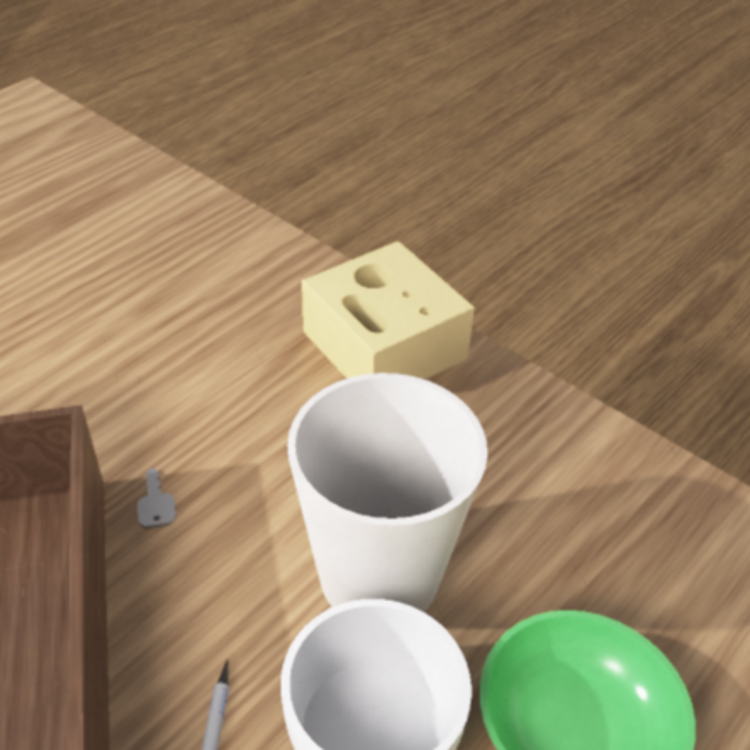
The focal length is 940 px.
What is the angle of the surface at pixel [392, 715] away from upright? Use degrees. 90°
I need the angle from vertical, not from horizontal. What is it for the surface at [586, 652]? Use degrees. 46°
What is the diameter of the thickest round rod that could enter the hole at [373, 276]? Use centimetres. 2.5 centimeters
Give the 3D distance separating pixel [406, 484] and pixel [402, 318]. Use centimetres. 12.4 centimeters
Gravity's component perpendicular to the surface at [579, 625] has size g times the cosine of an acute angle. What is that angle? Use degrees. 64°
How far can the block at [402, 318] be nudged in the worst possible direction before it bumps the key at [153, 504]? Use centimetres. 13.5 centimeters
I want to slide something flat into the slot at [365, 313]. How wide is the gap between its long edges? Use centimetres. 1.5 centimeters
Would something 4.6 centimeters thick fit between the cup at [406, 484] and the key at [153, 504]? yes
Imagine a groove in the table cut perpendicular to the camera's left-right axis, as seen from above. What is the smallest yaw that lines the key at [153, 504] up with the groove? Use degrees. 15°
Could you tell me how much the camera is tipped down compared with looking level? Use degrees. 45°
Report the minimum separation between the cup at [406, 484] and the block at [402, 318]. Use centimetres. 8.6 centimeters
